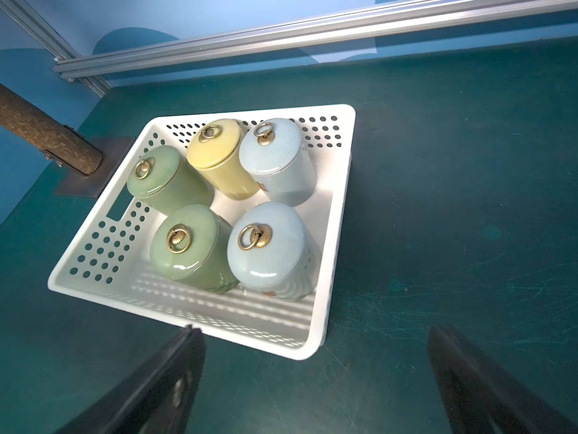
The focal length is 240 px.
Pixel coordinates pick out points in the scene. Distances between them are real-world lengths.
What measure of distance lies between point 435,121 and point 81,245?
50.6 cm

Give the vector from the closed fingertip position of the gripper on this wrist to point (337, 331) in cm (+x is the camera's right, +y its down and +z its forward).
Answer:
(4.5, 6.9, 16.8)

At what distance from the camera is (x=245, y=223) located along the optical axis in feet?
0.831

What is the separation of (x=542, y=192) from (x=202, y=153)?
0.408 m

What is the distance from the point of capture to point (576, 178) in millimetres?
244

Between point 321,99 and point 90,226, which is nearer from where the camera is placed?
point 90,226

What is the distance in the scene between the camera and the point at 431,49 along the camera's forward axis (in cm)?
38.7

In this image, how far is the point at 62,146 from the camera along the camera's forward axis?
0.478 m

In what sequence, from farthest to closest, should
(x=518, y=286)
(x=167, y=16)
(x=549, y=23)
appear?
1. (x=167, y=16)
2. (x=549, y=23)
3. (x=518, y=286)

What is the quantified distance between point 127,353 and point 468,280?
417mm

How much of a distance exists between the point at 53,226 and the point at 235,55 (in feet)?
1.526

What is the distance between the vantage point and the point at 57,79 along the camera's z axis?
2.072ft

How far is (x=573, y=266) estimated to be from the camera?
0.216 meters

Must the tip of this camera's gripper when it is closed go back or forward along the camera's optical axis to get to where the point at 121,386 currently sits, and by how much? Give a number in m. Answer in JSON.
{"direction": "back", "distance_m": 0.026}

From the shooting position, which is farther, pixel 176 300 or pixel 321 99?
pixel 321 99

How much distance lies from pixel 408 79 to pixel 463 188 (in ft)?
0.698

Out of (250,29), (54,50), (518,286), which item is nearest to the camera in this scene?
(518,286)

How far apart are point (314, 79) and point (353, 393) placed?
46.9 cm

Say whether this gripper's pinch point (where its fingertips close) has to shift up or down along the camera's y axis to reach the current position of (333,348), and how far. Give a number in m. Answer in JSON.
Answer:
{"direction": "down", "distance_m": 0.083}

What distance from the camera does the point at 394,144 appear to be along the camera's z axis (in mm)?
340

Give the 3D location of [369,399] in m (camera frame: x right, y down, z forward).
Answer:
(0.078, 0.161, 0.231)

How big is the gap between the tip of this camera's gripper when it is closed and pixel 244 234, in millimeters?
160

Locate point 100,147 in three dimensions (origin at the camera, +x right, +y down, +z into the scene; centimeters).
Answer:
(-41.9, -14.7, 58.1)

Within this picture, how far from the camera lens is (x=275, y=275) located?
0.227 meters

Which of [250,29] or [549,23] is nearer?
[549,23]

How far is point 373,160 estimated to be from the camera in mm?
340

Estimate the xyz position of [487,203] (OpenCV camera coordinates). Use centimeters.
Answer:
(23.5, -1.5, 26.5)
